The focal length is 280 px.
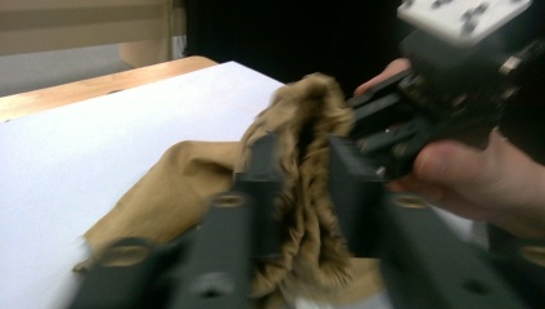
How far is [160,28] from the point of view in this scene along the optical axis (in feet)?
5.50

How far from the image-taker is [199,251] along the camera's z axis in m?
0.06

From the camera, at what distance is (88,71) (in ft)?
6.07

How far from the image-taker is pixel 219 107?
43.9 cm

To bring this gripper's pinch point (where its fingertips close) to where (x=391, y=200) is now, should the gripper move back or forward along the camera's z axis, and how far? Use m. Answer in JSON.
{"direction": "back", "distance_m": 0.037}

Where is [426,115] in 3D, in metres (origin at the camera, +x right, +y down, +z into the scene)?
(0.098, -0.025, 0.178)

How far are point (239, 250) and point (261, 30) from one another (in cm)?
121.3

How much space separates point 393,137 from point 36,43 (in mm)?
1621

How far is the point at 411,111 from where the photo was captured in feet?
0.61

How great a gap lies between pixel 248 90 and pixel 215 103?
0.08m

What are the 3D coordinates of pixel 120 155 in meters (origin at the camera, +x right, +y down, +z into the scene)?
(-0.172, 0.001, 0.314)

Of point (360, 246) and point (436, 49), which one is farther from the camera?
point (436, 49)

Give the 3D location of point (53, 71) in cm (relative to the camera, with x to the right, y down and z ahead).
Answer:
(-136.2, -51.7, 172.0)

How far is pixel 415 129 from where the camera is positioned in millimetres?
174

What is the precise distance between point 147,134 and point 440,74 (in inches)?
12.64

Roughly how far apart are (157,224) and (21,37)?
147.9cm

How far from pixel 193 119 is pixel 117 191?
0.521ft

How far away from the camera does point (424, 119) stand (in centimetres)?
17.7

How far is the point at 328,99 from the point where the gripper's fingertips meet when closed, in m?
0.04

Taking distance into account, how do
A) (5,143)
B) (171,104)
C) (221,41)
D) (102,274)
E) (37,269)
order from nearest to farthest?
(102,274) < (37,269) < (5,143) < (171,104) < (221,41)

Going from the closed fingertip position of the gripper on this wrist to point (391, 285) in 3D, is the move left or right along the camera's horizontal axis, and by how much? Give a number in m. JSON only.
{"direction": "right", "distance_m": 0.019}

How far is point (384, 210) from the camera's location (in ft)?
0.24

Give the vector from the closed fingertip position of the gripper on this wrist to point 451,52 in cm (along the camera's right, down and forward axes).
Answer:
(8.6, -5.7, 3.6)

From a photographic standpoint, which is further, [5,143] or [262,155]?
[5,143]

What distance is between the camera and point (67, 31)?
1.31 meters

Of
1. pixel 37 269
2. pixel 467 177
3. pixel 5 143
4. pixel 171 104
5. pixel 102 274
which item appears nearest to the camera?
pixel 102 274
